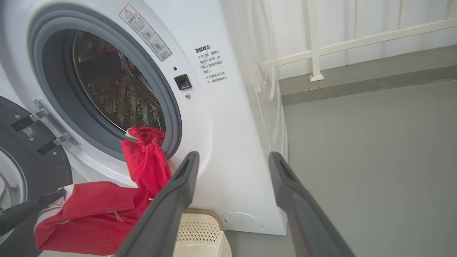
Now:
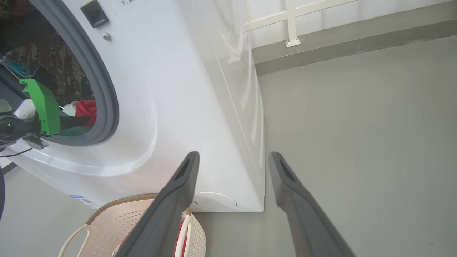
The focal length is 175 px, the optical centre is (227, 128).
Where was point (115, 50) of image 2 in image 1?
[192, 105]
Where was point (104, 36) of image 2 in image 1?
[186, 95]
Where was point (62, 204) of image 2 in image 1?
hidden
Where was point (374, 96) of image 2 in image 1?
[395, 133]
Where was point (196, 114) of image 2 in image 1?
[242, 151]
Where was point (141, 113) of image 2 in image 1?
[197, 145]
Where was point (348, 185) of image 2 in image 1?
[367, 218]
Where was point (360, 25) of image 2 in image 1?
[383, 63]
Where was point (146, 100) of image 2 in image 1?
[204, 137]
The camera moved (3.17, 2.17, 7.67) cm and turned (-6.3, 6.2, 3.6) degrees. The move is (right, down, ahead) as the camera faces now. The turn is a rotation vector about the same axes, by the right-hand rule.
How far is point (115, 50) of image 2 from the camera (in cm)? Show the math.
Same point in image 1: (192, 105)
Lens distortion: small
Without the rotation = (192, 105) rotated by (6.3, -6.2, -3.6) degrees = (169, 87)
Parallax in x = 169 − 115 = 54 px
Pixels from centre = 169 − 227 = -58 px
Depth = (focal length × move right − pixels from centre × move ahead) ÷ parallax = (175 × 3.17 − (-58) × 7.67) ÷ 54 = (554.75 − (-444.86)) ÷ 54 = 999.61 ÷ 54 = 18.5 cm
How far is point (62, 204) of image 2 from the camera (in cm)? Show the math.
Same point in image 1: hidden, so can't triangulate
Depth ≈ 64.4 cm
